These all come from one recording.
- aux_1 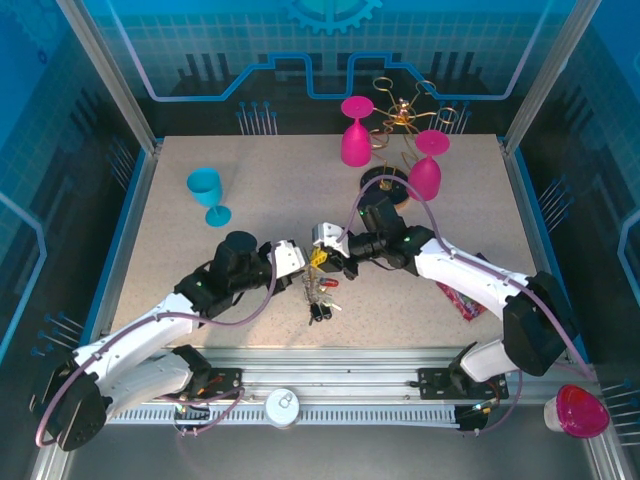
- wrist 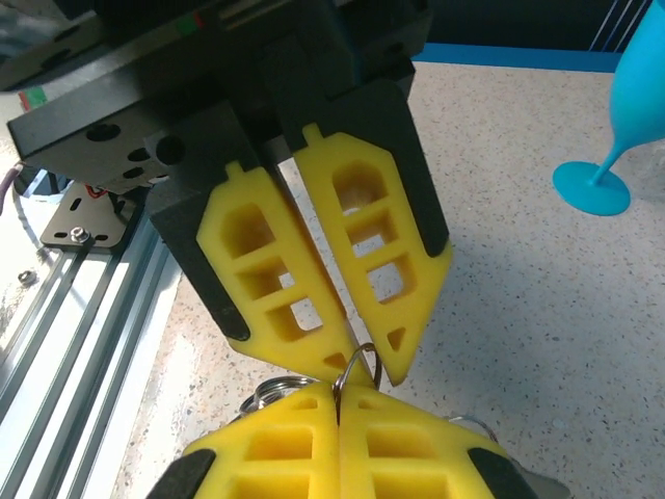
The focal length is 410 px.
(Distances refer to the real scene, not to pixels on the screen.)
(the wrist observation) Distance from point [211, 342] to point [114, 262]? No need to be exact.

Somewhere around 0.12 m.

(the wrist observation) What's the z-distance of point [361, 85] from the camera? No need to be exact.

Its depth is about 0.09 m.

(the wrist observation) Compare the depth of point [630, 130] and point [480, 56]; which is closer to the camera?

Closer: point [630, 130]

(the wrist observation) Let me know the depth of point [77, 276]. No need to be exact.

That's 0.33 m.

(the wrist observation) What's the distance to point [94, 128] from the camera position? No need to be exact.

About 0.08 m.

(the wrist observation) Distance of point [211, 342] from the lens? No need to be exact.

I'd say 0.30 m.

